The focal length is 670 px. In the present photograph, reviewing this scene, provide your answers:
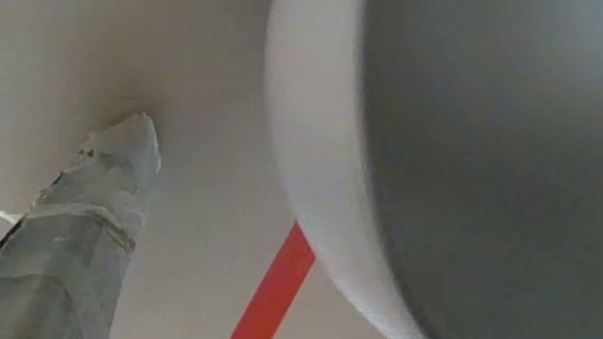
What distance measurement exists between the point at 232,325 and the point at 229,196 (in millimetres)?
28

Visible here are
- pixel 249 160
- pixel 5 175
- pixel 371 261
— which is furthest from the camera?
pixel 249 160

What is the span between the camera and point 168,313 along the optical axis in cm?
13.1

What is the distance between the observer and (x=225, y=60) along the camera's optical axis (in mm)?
129

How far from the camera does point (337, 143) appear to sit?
0.277 feet

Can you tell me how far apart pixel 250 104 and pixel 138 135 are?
0.088ft

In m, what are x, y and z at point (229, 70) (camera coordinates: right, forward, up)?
(-0.014, 0.130, 0.019)

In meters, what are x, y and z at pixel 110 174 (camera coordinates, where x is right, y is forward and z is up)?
(-0.030, 0.106, -0.001)

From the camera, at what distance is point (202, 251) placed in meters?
0.133

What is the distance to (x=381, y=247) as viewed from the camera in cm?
7.9

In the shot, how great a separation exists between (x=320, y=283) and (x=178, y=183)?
0.042 meters

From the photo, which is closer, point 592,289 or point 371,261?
point 371,261

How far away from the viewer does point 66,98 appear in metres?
0.114

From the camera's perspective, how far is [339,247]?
0.092m

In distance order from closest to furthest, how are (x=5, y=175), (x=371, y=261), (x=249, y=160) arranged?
(x=371, y=261), (x=5, y=175), (x=249, y=160)

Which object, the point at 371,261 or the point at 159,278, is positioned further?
the point at 159,278

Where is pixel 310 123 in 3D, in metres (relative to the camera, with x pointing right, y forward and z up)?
(0.001, 0.091, 0.006)

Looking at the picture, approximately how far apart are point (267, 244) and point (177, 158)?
28 mm

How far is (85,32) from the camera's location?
4.49 inches

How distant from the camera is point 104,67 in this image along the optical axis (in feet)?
0.382

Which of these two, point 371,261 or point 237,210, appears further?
point 237,210

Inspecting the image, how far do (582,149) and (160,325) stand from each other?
0.098m

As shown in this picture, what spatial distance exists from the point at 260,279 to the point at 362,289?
0.053 meters
